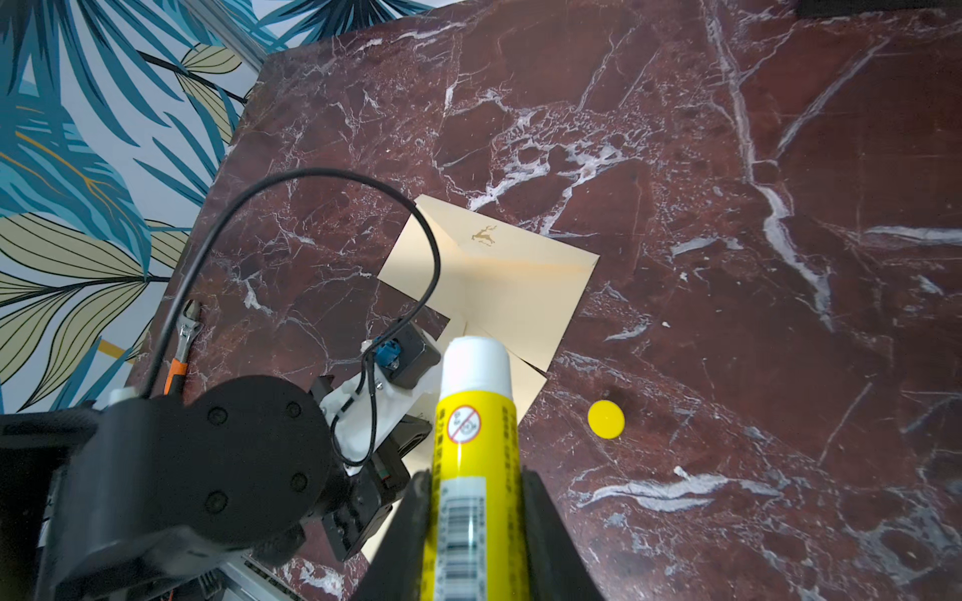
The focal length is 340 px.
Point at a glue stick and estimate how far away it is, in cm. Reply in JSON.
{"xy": [476, 549], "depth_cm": 6.8}
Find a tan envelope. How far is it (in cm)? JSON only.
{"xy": [516, 276], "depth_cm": 33.4}
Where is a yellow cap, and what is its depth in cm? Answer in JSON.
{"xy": [606, 418], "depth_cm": 24.8}
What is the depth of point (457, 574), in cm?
6.2
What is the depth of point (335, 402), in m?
0.218
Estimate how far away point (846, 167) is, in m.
0.257
